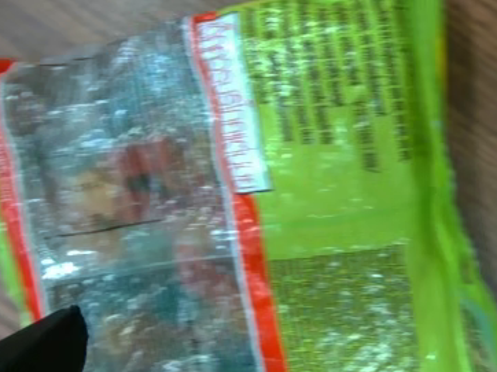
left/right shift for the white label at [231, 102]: 1.9cm left
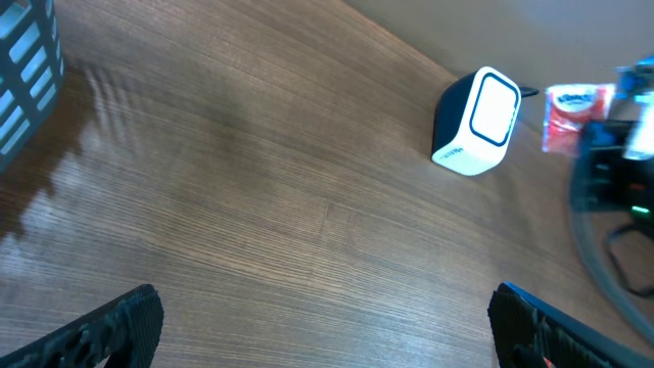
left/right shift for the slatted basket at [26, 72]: 17.8cm left
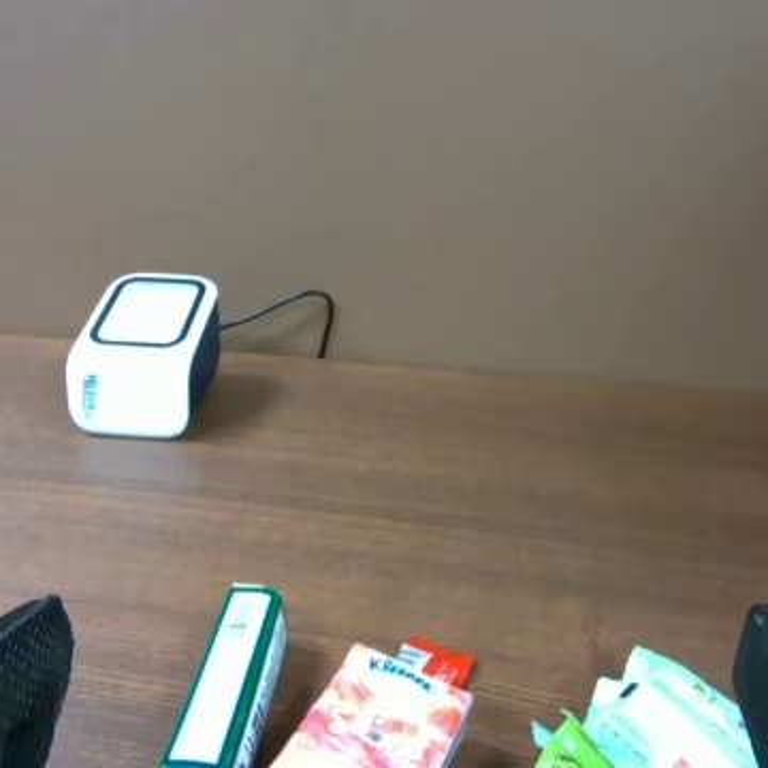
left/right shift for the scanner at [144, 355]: 18.4cm left
